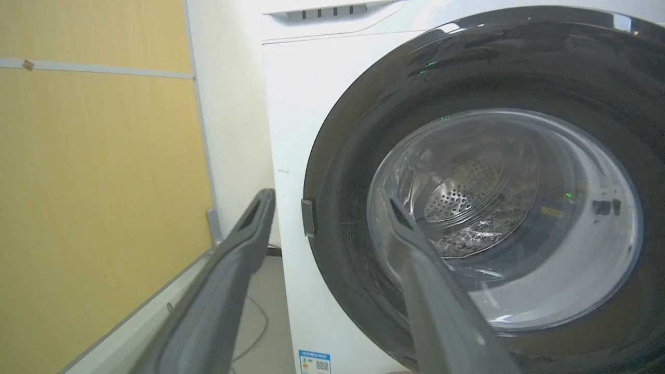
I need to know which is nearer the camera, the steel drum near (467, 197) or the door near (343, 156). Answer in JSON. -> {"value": "door"}
